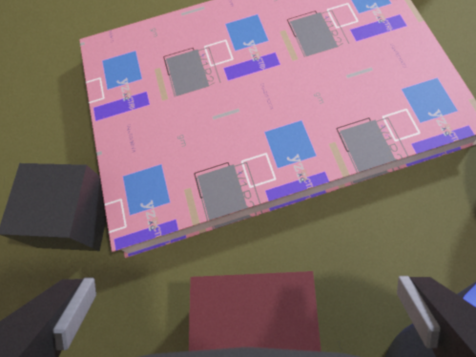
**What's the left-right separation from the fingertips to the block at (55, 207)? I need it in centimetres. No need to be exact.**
9 to the left

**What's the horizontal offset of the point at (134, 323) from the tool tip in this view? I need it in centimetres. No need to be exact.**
5 to the left

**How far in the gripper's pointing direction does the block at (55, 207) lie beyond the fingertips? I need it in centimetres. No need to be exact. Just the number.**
9

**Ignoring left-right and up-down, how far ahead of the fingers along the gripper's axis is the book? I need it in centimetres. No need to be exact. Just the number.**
14

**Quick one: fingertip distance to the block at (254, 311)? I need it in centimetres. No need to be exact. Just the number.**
7

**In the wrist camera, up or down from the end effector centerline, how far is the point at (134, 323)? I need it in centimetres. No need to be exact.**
8 down

